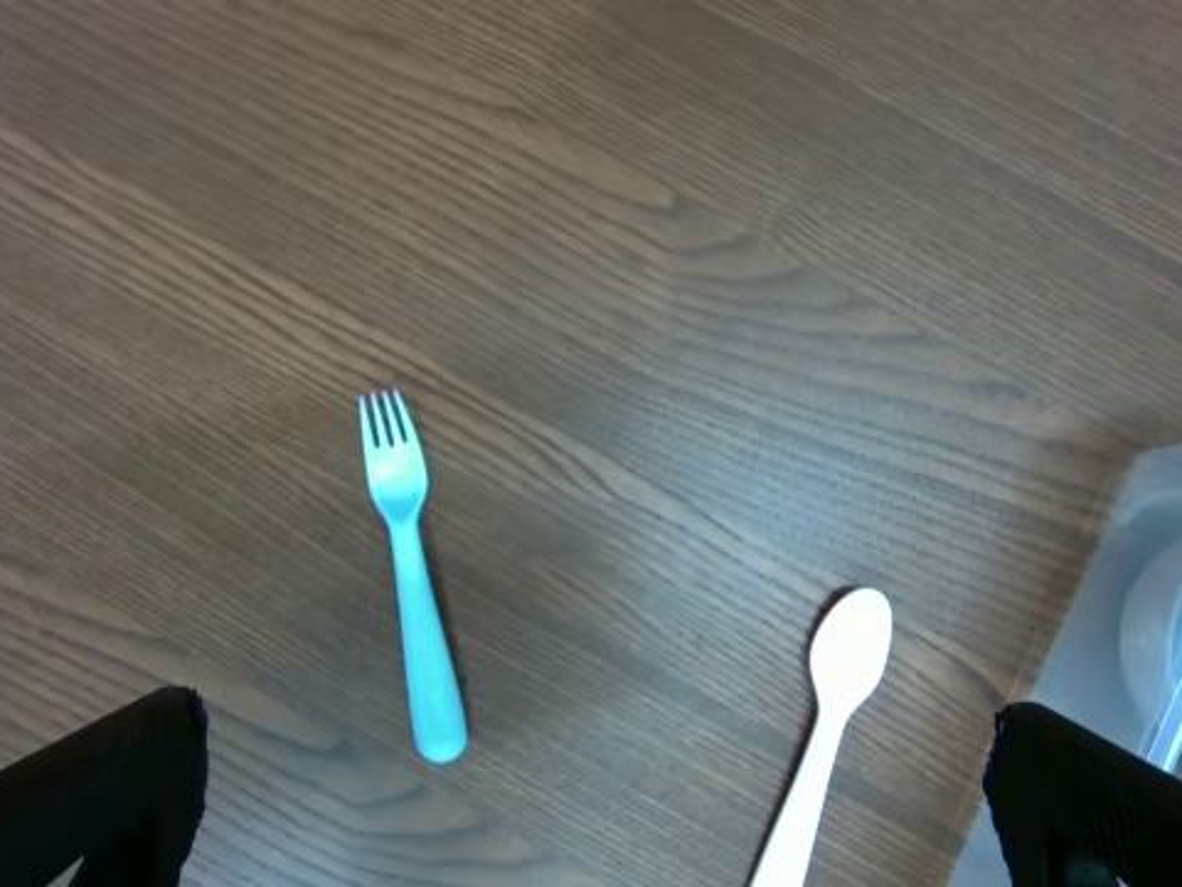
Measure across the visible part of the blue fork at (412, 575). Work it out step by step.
Real span: about 15.8 cm
Edge pixels: (384, 394), (441, 761)
Apparent span = sqrt((441 - 384)^2 + (761 - 394)^2) = 371 px
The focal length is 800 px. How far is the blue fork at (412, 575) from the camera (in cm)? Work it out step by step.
Depth = focal length * real span / apparent span = 800 * 15.8 / 371 = 34.1 cm
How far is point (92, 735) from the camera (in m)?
0.078
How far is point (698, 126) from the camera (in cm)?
37.1
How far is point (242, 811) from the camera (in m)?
0.338
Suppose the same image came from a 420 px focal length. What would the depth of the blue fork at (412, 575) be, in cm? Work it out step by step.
Depth = focal length * real span / apparent span = 420 * 15.8 / 371 = 17.9 cm
